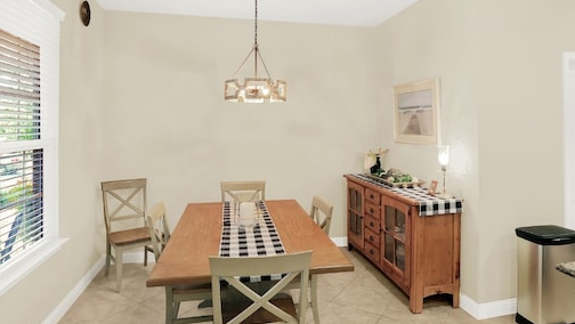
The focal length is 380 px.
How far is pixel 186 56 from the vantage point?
165 inches

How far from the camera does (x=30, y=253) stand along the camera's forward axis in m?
2.62

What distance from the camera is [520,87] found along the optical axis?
9.48 feet

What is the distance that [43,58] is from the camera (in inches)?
111

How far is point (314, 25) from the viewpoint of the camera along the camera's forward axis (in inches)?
175

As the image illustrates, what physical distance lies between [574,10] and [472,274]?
7.38ft

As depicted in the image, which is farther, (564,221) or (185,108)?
(185,108)

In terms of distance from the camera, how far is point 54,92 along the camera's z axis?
2.96m

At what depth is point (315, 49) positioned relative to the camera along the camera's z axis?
4.47 meters

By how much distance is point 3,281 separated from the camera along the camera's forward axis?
2225 mm

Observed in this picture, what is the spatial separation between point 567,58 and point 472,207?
4.63 ft

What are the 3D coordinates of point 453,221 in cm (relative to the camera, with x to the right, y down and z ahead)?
(133, 48, 301)

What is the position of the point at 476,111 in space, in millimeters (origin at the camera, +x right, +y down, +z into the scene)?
(1427, -383, 2845)

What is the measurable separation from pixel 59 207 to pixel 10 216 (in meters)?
0.58

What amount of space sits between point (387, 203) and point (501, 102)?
1236 mm

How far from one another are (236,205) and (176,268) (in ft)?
4.18

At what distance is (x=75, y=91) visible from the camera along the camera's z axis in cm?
334

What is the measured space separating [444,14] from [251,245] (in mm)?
2522

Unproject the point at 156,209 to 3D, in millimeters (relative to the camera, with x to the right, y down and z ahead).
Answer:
(-928, 338, 2762)

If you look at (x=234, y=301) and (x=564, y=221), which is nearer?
(x=234, y=301)

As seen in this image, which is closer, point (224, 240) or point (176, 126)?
point (224, 240)

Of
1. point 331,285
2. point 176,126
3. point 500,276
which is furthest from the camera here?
point 176,126

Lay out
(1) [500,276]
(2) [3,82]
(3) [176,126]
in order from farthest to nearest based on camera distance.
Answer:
(3) [176,126], (1) [500,276], (2) [3,82]
